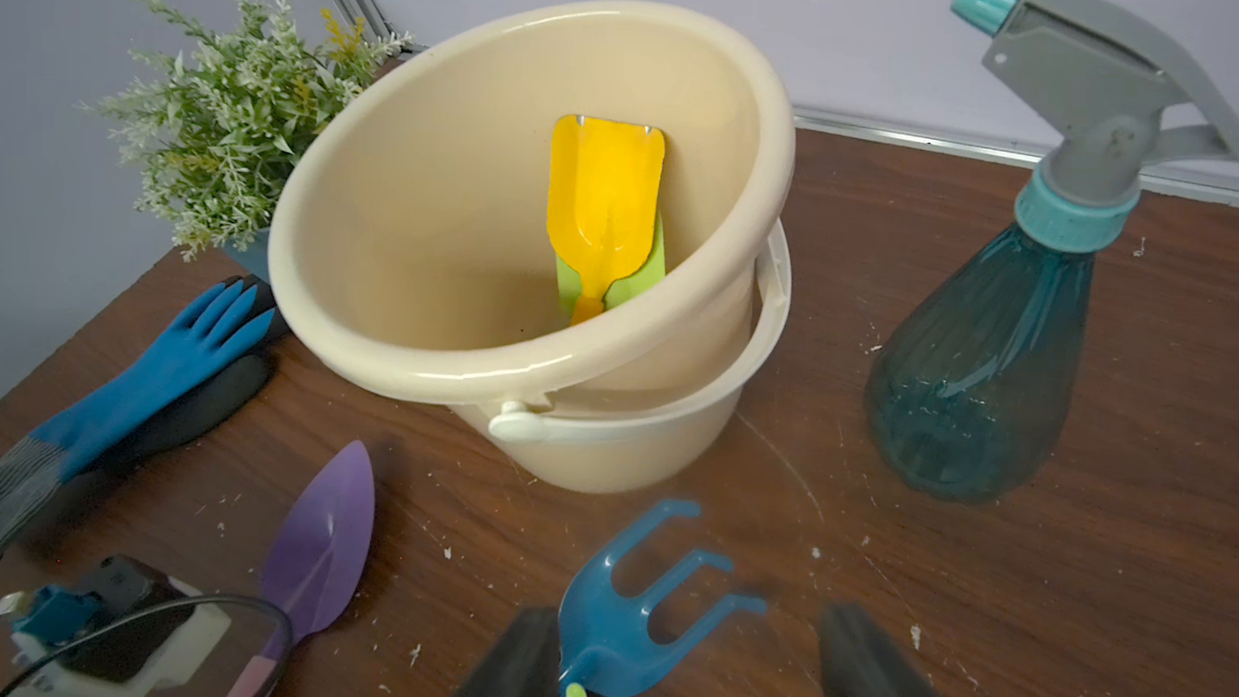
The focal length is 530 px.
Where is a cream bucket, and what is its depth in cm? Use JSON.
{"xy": [409, 245], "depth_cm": 29.5}
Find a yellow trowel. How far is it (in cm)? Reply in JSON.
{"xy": [605, 156], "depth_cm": 31.4}
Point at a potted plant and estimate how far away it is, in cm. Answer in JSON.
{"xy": [218, 129], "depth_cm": 30.0}
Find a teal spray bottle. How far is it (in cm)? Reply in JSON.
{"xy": [970, 381], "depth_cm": 22.9}
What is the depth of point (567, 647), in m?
0.264
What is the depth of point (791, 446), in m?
0.336
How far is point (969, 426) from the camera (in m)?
0.243
